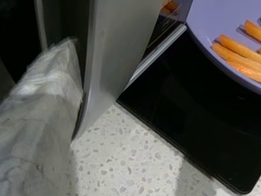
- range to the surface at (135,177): 24 centimeters
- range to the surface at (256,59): 28 centimeters
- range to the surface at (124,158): 24 centimeters
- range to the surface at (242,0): 32 centimeters
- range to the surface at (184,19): 25 centimeters
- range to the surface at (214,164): 24 centimeters
